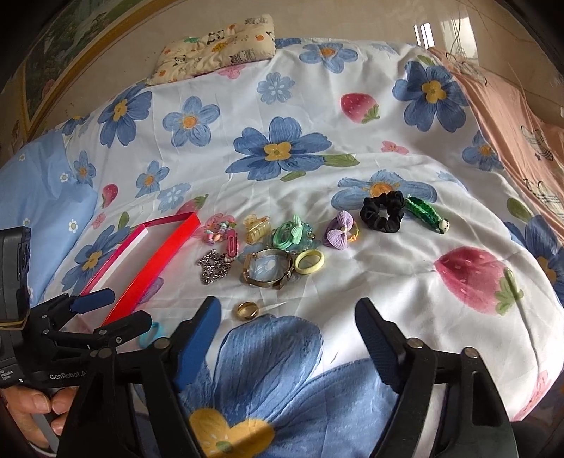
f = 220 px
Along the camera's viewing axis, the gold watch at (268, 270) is 26.5 cm out.
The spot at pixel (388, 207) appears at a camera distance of 27.2 cm.
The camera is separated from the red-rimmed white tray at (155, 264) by 29.9 cm.
